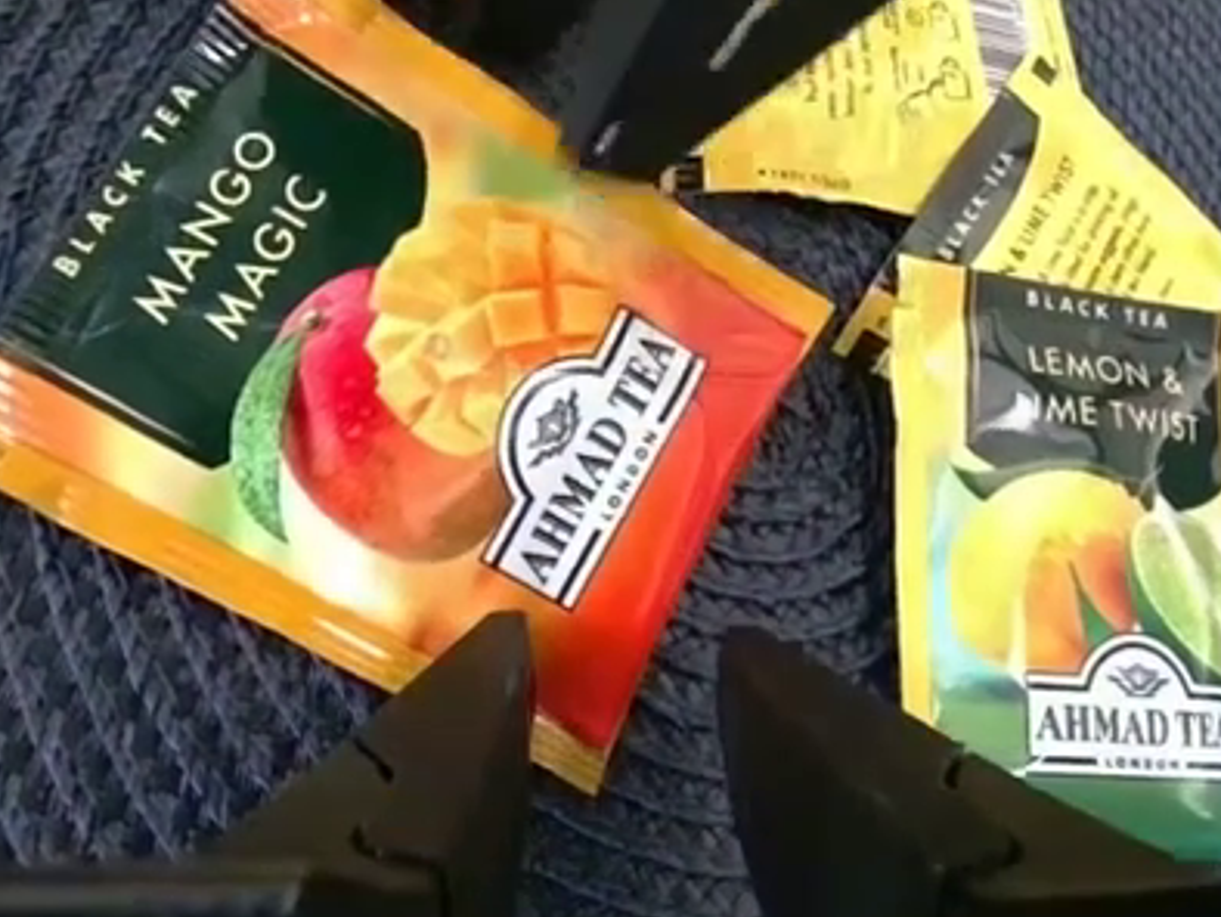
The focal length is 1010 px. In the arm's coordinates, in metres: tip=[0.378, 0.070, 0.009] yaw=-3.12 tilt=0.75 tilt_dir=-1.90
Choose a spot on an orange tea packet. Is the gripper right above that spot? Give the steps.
Orange tea packet: pixel (382, 370)
Going straight down, the gripper lands at: (631, 664)
Error right in the image ≈ -0.030 m
Error up in the image ≈ 0.026 m
Image right, in the arm's axes = (cos(yaw), sin(yaw)) = (cos(-3.12), sin(-3.12)) = (-1.000, -0.022)
Image up, in the arm's axes = (-sin(yaw), cos(yaw)) = (0.022, -1.000)
Move = error right × image right + error up × image up = -0.030 × (-1.000, -0.022) + 0.026 × (0.022, -1.000) = (0.031, -0.025) m
New position = tip + move = (0.378, 0.070) + (0.031, -0.025) = (0.409, 0.045) m
Distance to move = √(0.031² + (-0.025)²) = 0.040 m
Lined up (within 0.02 m)? 0.040 ≥ 0.02, so no
